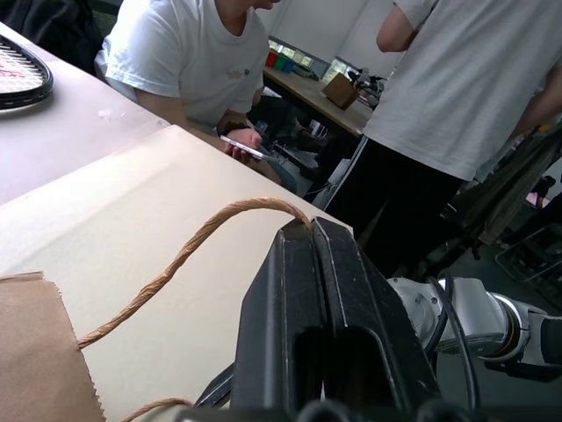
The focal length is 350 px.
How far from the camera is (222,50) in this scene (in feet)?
2.778

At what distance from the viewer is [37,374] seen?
0.112m

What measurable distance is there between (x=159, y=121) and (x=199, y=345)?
1.437 feet

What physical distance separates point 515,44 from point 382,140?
14.99 inches

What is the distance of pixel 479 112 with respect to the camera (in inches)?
35.56

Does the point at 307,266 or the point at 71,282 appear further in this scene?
the point at 71,282

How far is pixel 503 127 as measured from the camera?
92.0 centimetres

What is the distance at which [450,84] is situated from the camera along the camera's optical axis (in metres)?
0.886

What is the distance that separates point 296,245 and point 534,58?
1060 millimetres

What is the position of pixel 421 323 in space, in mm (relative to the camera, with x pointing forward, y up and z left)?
(287, -91, -117)

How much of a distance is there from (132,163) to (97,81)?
0.257m

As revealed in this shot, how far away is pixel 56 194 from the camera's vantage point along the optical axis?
1.119ft

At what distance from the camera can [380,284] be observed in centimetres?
6.9

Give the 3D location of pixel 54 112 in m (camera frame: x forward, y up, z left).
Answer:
(0.451, 0.133, 0.298)

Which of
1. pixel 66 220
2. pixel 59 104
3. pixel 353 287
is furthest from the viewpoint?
pixel 59 104

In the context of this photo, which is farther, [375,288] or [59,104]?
[59,104]

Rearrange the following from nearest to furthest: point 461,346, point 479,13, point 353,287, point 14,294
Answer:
point 353,287
point 14,294
point 461,346
point 479,13

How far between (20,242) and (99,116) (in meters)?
0.285

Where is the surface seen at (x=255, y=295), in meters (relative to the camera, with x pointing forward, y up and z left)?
(0.068, -0.016, 0.005)

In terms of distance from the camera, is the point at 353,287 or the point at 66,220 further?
the point at 66,220

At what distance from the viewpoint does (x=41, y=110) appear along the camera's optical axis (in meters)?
0.441

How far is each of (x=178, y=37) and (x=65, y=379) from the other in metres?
0.778

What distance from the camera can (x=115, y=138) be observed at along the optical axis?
480 mm
